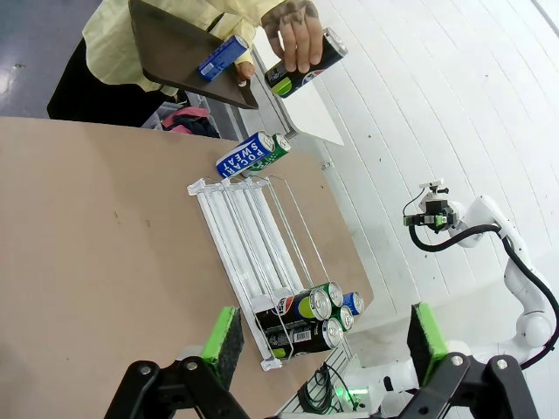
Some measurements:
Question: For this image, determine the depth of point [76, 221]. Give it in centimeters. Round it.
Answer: 38 centimeters

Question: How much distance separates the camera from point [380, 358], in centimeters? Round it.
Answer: 210 centimeters

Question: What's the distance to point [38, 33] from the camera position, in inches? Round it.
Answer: 48 inches

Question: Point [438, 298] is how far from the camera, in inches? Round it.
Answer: 74 inches

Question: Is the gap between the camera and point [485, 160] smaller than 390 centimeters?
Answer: yes

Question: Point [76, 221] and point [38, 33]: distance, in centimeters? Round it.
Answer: 174 centimeters

